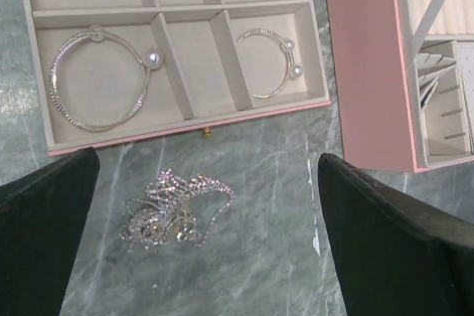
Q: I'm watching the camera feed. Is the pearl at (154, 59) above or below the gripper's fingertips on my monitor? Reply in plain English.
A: The pearl at (154, 59) appears above the gripper's fingertips in the photo.
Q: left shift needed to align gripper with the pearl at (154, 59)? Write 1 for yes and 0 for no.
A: 1
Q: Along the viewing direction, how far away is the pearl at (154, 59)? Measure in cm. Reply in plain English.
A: The pearl at (154, 59) lies at roughly 28.2 centimetres from the camera.
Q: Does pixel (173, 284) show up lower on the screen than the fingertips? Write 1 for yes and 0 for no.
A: 1.
